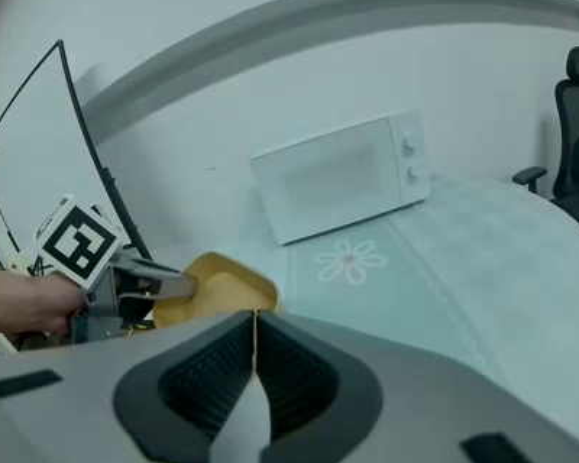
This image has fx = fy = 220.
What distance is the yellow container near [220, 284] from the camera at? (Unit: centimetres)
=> Its depth is about 29.1 centimetres.
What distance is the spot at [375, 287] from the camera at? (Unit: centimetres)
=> Its depth is about 38.6 centimetres.
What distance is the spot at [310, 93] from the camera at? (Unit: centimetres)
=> Its depth is about 75.8 centimetres.
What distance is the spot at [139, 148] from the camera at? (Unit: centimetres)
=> Its depth is about 84.2 centimetres.
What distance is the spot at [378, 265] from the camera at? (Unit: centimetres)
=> Its depth is about 43.4 centimetres.
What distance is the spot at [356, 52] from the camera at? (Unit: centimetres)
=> Its depth is about 68.1 centimetres.
